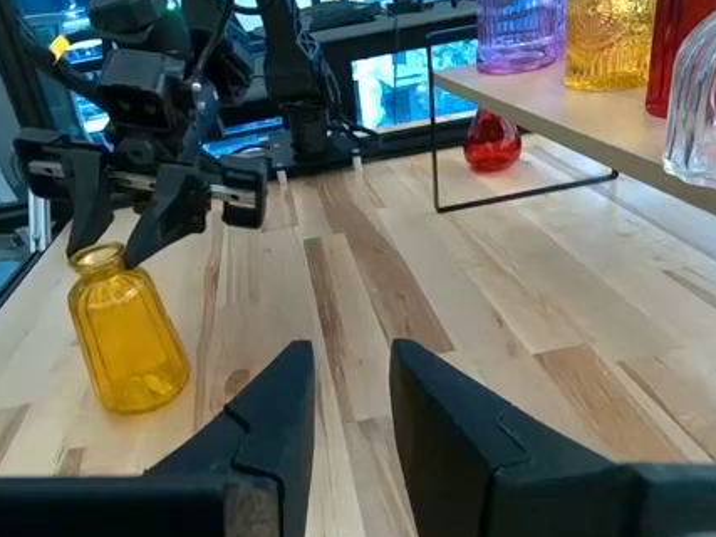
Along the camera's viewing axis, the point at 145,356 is 34.7 cm out.
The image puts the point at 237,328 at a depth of 44.3 cm.
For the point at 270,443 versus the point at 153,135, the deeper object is the point at 153,135.
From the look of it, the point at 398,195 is 66.0 cm from the camera.
